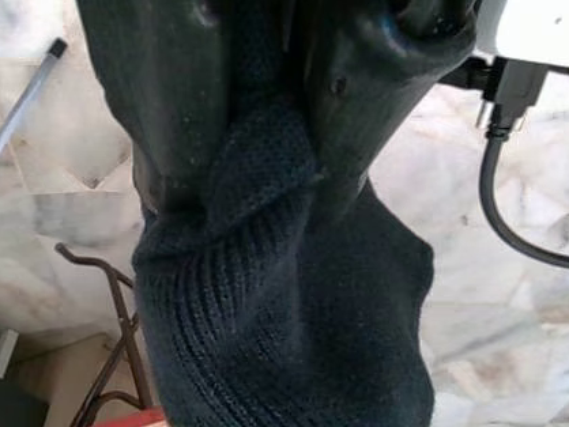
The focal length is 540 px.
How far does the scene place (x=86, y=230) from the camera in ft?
4.304

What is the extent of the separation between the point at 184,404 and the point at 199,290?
0.61 inches

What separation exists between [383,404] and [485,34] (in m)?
0.168

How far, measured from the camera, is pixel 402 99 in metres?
0.067

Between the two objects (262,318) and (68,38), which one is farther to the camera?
(68,38)

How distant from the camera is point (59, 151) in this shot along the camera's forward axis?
1.143 meters

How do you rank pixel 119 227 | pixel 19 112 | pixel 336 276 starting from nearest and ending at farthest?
pixel 336 276, pixel 19 112, pixel 119 227

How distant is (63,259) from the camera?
138.9 cm

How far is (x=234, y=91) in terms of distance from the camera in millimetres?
64

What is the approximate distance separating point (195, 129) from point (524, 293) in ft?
5.224

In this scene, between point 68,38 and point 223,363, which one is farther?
point 68,38

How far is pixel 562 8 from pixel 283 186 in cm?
17.2

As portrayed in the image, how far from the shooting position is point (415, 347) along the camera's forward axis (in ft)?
0.319

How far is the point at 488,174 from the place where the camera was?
0.258 m

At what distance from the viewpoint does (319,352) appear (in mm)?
74

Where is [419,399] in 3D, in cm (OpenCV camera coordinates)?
(2.1, 3.0, 8.6)

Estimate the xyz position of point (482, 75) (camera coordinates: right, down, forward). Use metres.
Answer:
(0.083, -0.058, 0.243)

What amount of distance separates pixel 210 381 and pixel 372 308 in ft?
0.114

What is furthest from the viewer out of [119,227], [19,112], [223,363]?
[119,227]

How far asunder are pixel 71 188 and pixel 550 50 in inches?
45.88

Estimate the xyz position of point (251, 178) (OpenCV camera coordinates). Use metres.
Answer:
(-0.004, -0.004, 0.064)

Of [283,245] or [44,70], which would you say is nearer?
[283,245]

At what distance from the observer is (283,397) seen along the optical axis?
0.217ft
